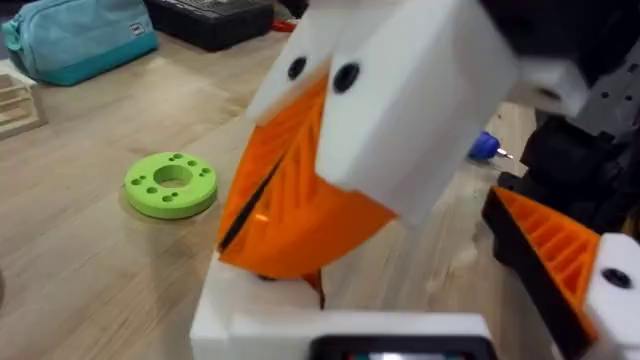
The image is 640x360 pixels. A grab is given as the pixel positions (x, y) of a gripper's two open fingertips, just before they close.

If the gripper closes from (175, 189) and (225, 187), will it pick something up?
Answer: Yes

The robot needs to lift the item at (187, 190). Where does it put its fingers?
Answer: [[110, 217], [178, 185]]

